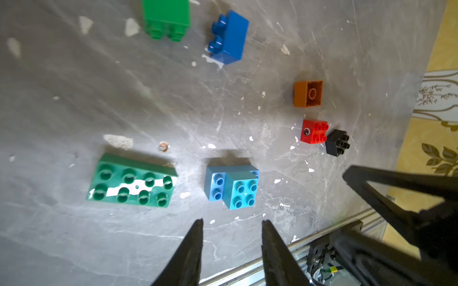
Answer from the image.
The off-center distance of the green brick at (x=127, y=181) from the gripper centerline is 8 centimetres to the left.
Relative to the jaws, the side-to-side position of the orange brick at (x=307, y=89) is 10 centimetres to the right.
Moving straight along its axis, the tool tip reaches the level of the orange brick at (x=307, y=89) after 15 centimetres.
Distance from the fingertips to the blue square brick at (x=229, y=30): 14 centimetres.
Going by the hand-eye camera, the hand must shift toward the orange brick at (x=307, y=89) up.
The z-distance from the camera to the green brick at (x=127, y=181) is 13 centimetres.
